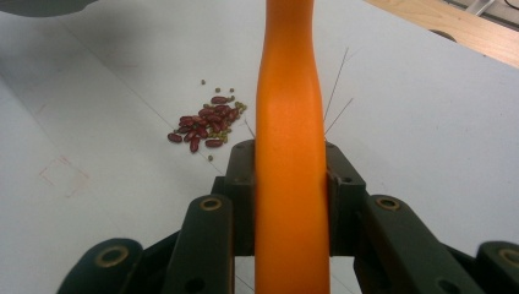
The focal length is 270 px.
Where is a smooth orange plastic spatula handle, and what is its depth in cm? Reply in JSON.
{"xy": [293, 260], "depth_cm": 7.4}
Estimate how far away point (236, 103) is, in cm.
27.2
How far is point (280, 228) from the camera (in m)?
0.077
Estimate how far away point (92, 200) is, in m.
0.230
